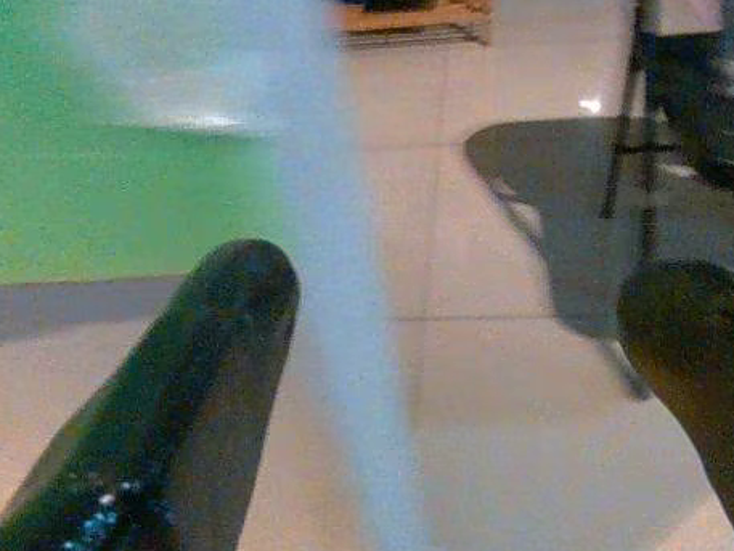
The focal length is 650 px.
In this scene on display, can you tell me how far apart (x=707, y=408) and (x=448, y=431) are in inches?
31.86

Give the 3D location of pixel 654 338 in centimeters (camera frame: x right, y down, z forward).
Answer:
(4.2, 0.9, 9.1)

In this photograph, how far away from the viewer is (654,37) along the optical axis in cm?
79.5

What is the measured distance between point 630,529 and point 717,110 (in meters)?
0.499

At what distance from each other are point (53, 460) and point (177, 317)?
0.77 inches

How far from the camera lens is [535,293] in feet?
3.300

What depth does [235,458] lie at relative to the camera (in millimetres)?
77

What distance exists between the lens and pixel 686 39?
33.02 inches

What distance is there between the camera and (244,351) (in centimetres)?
7.7

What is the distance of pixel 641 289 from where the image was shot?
0.313 feet

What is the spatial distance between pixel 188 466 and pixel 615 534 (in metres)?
0.793

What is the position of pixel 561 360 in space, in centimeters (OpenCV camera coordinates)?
(27.7, 12.1, 91.2)

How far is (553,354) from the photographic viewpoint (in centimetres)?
92.1

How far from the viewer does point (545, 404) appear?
0.869 m

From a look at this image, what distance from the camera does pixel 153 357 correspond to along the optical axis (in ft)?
0.232

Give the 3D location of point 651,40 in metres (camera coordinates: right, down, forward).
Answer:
(0.366, -0.302, 0.793)
